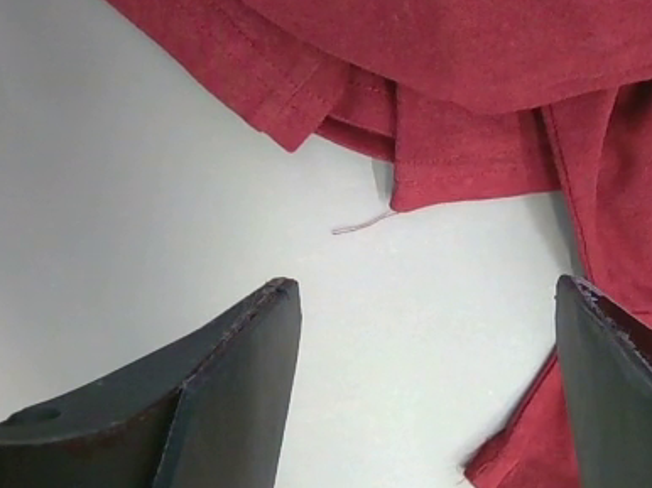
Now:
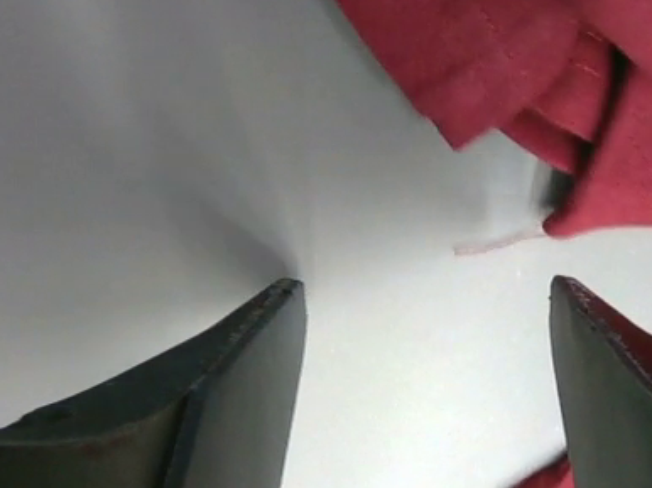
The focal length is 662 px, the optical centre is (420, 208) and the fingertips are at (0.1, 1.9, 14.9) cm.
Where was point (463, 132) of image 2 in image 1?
[291, 140]
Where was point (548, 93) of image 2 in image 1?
[343, 106]
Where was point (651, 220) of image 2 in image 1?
[473, 193]
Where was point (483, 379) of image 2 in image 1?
[402, 343]
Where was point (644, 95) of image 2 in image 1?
[414, 98]
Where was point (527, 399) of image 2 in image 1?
[450, 362]
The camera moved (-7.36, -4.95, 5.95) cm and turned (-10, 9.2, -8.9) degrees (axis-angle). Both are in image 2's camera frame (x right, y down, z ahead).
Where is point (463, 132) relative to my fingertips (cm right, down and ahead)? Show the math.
Match in image 1: (291, 140)
Lens distortion: small
With the camera's turn undone = (291, 140) rotated by (10, -9.2, 8.9) degrees = (192, -16)
Parallax in x = 192 - 463 = -271 px
Pixels from centre = 192 - 420 = -228 px
Depth = (focal length × move right - pixels from centre × move ahead) / parallax = (662 × (-7.36) - (-228) × 5.95) / (-271) = (-4872.32 - (-1356.6)) / (-271) = -3515.72 / (-271) = 13.0 cm
Right of the camera = (x - centre x) × depth / focal length = (463 - 420) × 13.0 / 662 = 0.8 cm
Down from the camera = (y - centre y) × depth / focal length = (132 - 208) × 13.0 / 662 = -1.5 cm
From the fingertips = (right, down, depth) - fingertips = (0.8, -1.5, 13.0) - (0.1, 1.9, 14.9) = (0.7, -3.4, -1.9) cm
Between the fingers? no
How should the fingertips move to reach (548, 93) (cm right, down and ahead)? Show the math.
Match in image 1: (343, 106)
Lens distortion: small
With the camera's turn undone = (343, 106) rotated by (10, -9.2, 8.9) degrees = (254, -42)
Parallax in x = 254 - 548 = -294 px
Pixels from centre = 254 - 420 = -166 px
Depth = (focal length × move right - pixels from centre × move ahead) / parallax = (662 × (-7.36) - (-166) × 5.95) / (-294) = (-4872.32 - (-987.7)) / (-294) = -3884.62 / (-294) = 13.2 cm
Right of the camera = (x - centre x) × depth / focal length = (548 - 420) × 13.2 / 662 = 2.6 cm
Down from the camera = (y - centre y) × depth / focal length = (93 - 208) × 13.2 / 662 = -2.3 cm
From the fingertips = (right, down, depth) - fingertips = (2.6, -2.3, 13.2) - (0.1, 1.9, 14.9) = (2.5, -4.2, -1.7) cm
Between the fingers? no
